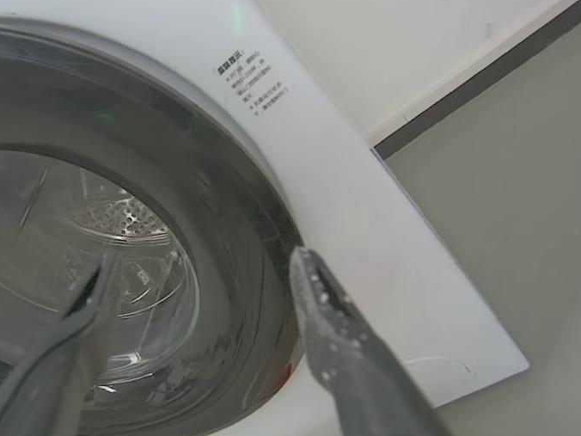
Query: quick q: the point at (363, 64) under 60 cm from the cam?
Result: no
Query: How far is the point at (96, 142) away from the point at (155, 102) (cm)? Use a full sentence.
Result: Going straight from the point at (96, 142) to the point at (155, 102) covers 5.9 cm.
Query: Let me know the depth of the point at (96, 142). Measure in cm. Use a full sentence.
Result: Along the camera's viewing axis, the point at (96, 142) is 27.3 cm out.
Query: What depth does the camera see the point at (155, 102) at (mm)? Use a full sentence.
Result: The point at (155, 102) has a depth from the camera of 248 mm.
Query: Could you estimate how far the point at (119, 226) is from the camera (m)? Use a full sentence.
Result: The point at (119, 226) is at a depth of 0.408 m.
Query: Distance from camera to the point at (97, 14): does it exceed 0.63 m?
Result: no
